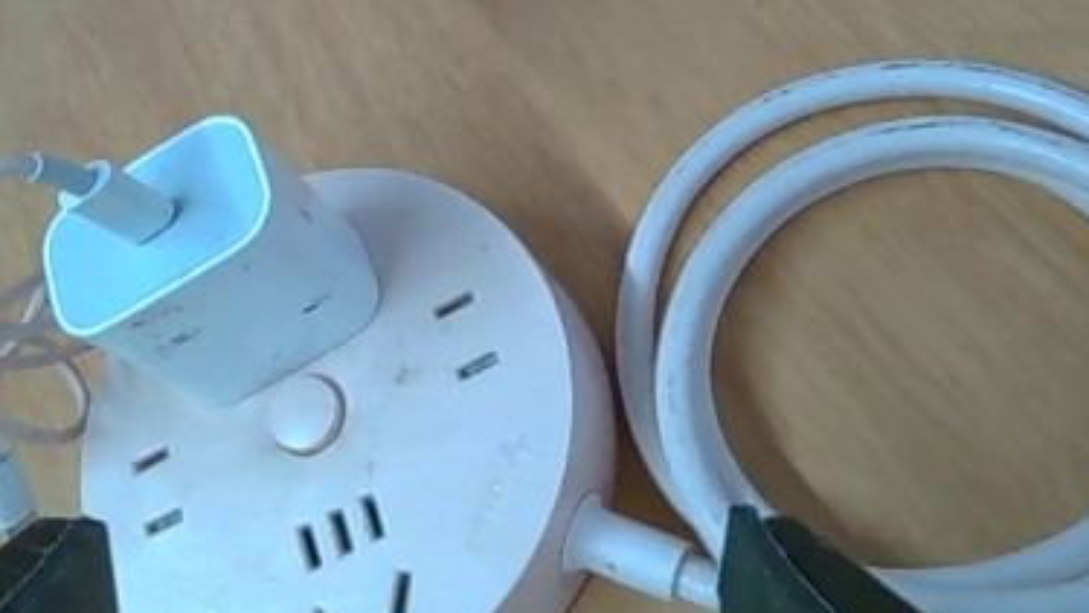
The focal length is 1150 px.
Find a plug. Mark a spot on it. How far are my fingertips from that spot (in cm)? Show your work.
Where the fingertips would meet: at (414, 579), depth ≈ 9.5 cm
Plug: at (198, 257), depth ≈ 18.0 cm
Ahead = object depth - fingertip depth = 18.0 - 9.5 = 8.5 cm
Right of the fingertips ≈ -3.3 cm
Down from the fingertips ≈ -2.1 cm
Straight-line distance = sqrt(ahead^2 + right^2 + down^2) = sqrt(8.5^2 + (-3.3)^2 + (-2.1)^2) = 9.4 cm
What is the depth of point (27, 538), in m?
0.09
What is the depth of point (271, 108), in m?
0.28
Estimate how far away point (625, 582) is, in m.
0.19
